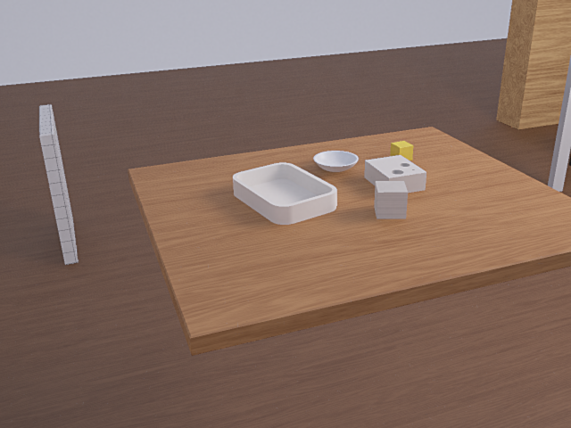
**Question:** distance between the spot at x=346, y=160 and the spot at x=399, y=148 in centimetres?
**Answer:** 10.9

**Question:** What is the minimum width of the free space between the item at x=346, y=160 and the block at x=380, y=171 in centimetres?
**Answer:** 2.8

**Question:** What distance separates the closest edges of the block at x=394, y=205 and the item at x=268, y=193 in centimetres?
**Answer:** 6.5

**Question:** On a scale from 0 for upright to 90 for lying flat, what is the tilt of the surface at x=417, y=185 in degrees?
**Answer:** 0

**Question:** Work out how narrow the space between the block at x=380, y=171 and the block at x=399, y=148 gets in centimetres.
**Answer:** 5.0

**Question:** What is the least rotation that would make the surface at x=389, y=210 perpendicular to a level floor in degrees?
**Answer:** 0

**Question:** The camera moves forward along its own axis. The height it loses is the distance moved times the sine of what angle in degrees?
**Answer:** 26

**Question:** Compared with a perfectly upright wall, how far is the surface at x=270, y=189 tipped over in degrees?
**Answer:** 90

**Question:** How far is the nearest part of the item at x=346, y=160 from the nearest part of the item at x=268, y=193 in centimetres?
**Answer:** 6.1

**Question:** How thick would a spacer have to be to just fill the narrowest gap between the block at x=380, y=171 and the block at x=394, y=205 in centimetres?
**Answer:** 4.5

